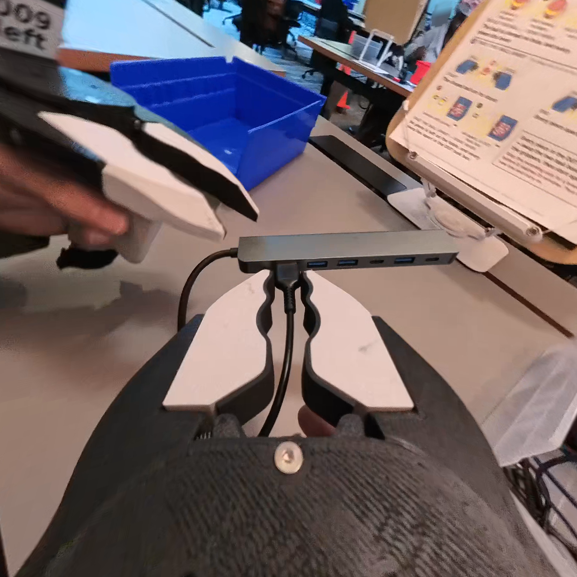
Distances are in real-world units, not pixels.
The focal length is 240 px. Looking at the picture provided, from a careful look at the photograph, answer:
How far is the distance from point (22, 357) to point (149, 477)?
228mm

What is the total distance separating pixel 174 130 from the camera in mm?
166

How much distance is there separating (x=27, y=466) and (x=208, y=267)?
203 mm

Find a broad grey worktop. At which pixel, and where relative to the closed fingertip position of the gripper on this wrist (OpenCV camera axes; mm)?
[390, 312], offset (130, 38, 164)

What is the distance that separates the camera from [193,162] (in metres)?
0.15

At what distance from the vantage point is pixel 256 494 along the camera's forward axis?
45 mm

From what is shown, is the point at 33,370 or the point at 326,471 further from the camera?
the point at 33,370

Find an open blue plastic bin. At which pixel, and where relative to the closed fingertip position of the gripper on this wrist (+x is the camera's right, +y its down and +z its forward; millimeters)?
(224,115), offset (-139, -370, 384)

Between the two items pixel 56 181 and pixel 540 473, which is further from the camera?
pixel 540 473

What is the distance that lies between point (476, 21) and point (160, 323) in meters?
0.56

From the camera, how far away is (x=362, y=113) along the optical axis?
11.235ft

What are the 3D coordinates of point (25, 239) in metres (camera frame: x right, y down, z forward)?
(-0.177, -0.033, 0.163)

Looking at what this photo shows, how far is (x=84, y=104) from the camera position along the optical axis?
0.13 m

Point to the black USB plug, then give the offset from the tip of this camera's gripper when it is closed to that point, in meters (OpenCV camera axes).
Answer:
(286, 274), offset (-0.001, 0.000, -0.009)

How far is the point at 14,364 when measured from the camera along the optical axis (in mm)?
183

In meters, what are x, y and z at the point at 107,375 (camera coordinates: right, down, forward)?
(-0.145, 0.070, 0.193)

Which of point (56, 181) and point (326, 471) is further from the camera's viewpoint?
point (56, 181)

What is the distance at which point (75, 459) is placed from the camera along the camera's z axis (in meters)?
0.16

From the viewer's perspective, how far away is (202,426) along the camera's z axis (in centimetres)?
6.0

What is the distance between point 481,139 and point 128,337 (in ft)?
1.62

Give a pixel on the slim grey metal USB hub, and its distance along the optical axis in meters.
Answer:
[343,246], 0.148 meters

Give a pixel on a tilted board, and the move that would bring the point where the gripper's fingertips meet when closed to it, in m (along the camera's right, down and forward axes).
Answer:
(499, 109), offset (0.283, -0.232, 0.180)
